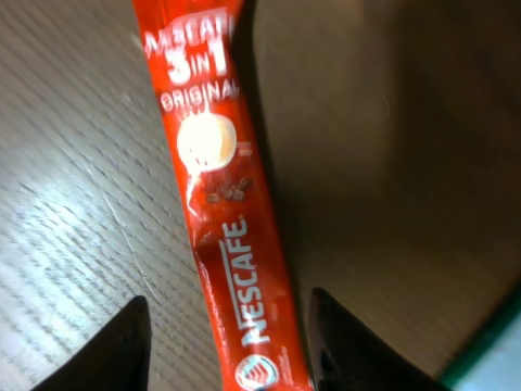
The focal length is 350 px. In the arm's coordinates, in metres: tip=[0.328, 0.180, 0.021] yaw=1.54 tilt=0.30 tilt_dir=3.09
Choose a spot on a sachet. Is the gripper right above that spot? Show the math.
Sachet: pixel (219, 217)
Where the gripper would land: (220, 304)
Offset right in the image ~ -0.001 m
Offset up in the image ~ 0.026 m
Image right, in the arm's axes = (cos(yaw), sin(yaw)) = (cos(1.54), sin(1.54)) = (0.031, 1.000)
Image up, in the arm's axes = (-sin(yaw), cos(yaw)) = (-1.000, 0.031)
Move = offset right * image right + offset up * image up = -0.001 * (0.031, 1.000) + 0.026 * (-1.000, 0.031) = (-0.026, 0.000) m
Goal = tip + move = (0.328, 0.180) + (-0.026, 0.000) = (0.302, 0.180) m
Length of the move = sqrt((-0.026)**2 + 0.000**2) = 0.026 m
Lined up (within 0.02 m)? 0.026 >= 0.02, so no
